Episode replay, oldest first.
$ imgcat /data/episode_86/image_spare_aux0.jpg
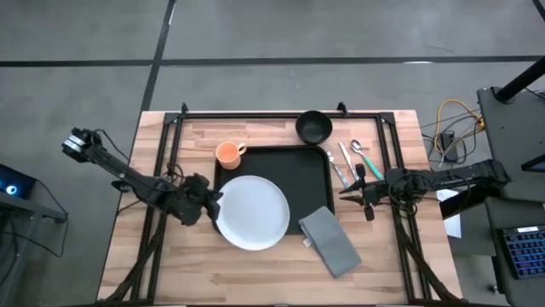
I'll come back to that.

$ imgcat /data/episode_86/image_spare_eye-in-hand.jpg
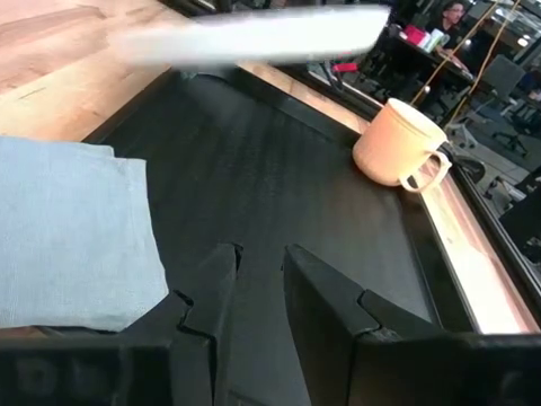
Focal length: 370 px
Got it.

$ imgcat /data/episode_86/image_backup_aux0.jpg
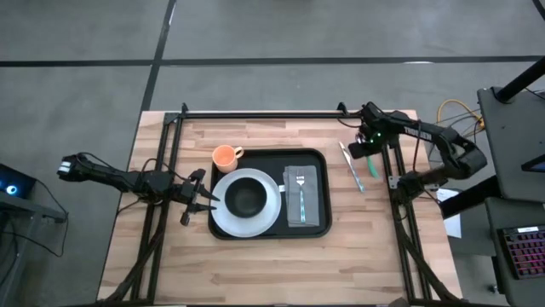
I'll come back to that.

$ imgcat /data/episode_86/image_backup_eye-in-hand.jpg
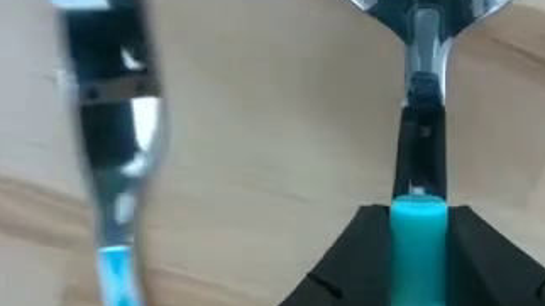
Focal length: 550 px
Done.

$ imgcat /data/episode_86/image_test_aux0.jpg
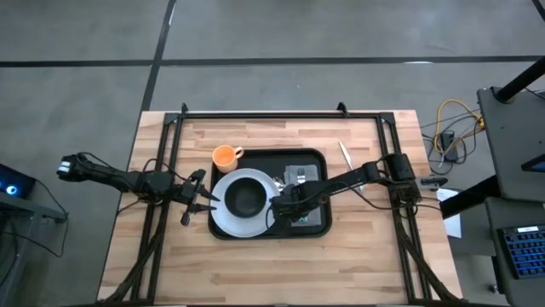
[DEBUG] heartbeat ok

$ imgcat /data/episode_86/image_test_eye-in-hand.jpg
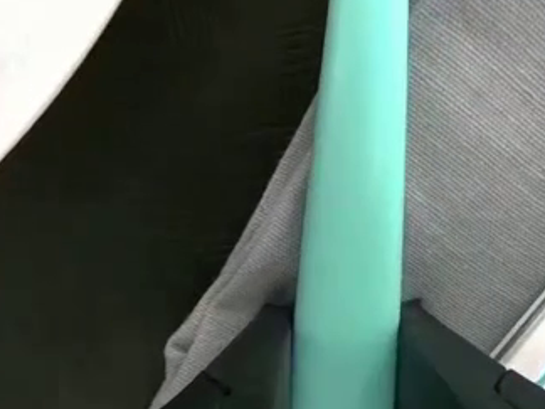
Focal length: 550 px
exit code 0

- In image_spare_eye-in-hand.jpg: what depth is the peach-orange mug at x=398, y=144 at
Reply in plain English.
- 46.2 cm or so.
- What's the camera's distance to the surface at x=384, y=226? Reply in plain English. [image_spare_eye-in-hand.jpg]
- It's 42.5 cm away.
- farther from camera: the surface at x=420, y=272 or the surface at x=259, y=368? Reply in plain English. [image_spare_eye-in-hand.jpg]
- Probably the surface at x=420, y=272.
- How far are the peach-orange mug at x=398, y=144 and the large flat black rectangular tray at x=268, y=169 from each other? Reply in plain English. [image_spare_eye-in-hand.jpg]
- The distance is about 17.8 cm.
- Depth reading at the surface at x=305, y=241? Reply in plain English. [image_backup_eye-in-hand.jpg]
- Around 13.6 cm.
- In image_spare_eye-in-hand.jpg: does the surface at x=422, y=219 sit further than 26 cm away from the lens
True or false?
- true
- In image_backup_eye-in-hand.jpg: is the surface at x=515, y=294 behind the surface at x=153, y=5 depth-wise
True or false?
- false
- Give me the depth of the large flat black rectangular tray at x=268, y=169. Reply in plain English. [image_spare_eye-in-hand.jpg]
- The large flat black rectangular tray at x=268, y=169 sits about 38.4 cm away.
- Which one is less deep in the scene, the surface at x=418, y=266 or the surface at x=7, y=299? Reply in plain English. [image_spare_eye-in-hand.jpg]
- Should be the surface at x=7, y=299.
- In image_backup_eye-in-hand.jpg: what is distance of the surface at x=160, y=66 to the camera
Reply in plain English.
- Somewhere near 12.9 cm.
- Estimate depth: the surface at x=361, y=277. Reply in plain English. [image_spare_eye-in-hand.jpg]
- 33.0 cm.
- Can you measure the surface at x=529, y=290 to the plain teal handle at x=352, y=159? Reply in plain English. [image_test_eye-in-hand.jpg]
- Estimated: 4.1 cm.
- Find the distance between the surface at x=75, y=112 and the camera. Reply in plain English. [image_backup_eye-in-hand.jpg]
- Roughly 13.6 cm.
